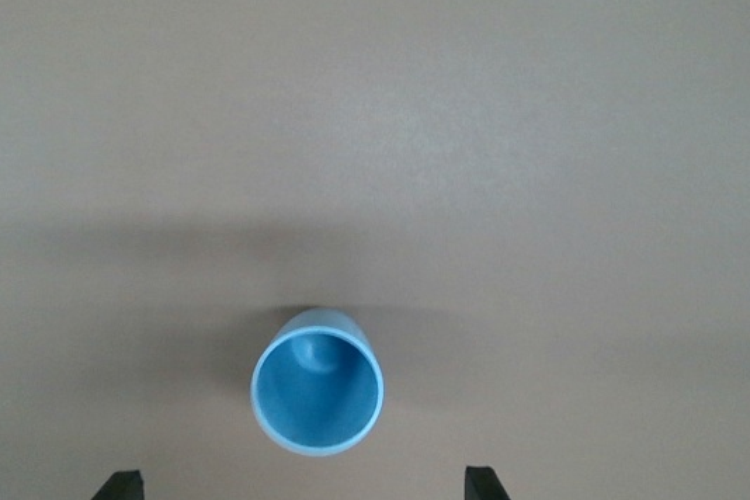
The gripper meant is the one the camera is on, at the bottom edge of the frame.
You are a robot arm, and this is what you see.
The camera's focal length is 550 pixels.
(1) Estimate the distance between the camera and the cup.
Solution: 0.393 m.
